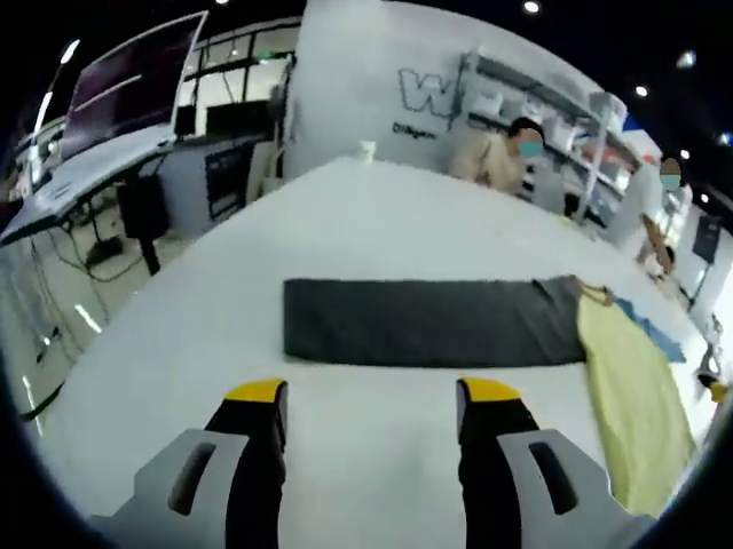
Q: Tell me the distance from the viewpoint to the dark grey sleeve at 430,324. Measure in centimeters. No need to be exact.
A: 21 cm
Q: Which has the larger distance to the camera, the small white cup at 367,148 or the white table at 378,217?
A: the small white cup
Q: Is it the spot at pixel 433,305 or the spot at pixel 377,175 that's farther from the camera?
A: the spot at pixel 377,175
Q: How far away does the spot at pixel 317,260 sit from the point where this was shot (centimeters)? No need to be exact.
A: 27 cm
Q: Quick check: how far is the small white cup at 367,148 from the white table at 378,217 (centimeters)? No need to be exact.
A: 53 cm
